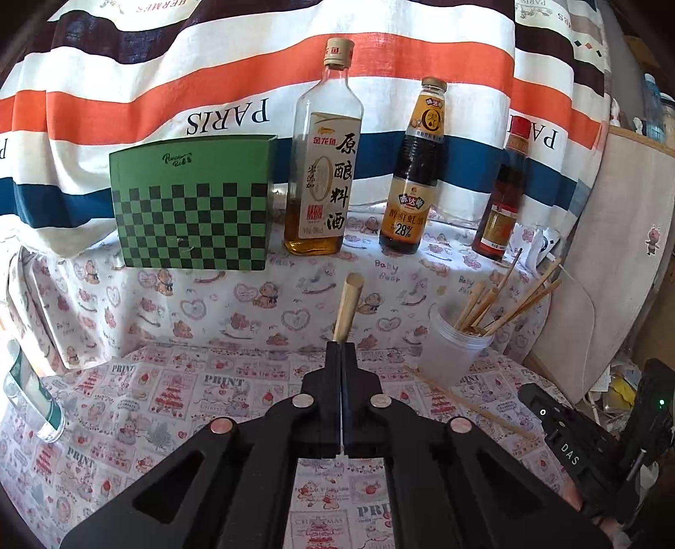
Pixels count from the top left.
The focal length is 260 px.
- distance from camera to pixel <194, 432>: 22 centimetres.
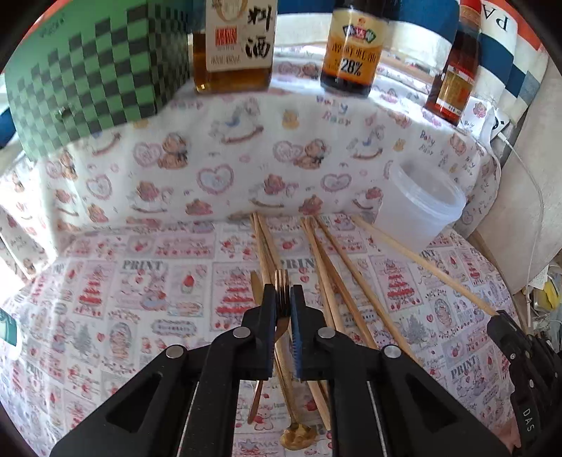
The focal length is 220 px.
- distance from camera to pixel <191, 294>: 19 centimetres.
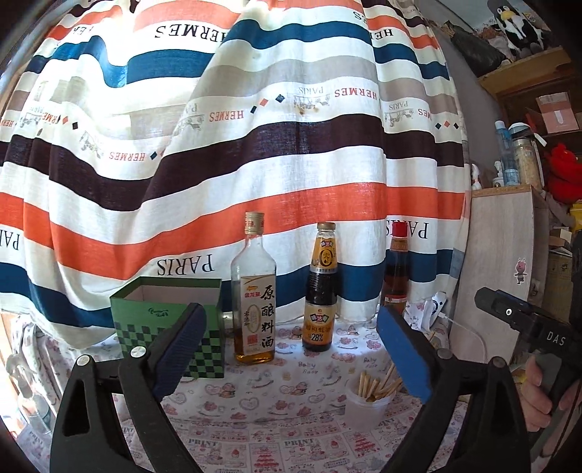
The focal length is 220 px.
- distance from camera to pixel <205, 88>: 28 centimetres.
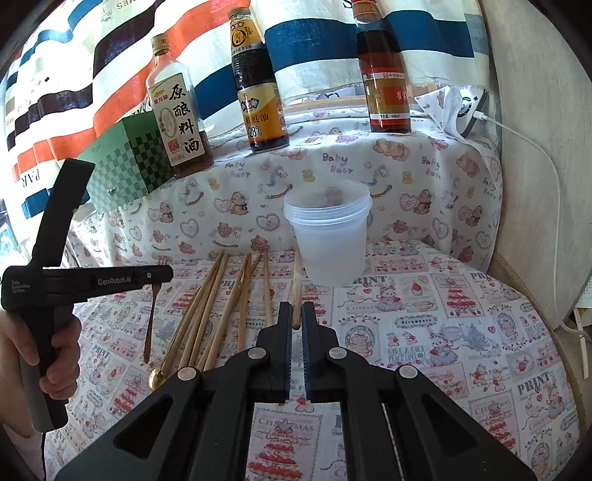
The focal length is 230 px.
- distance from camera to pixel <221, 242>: 35 centimetres.
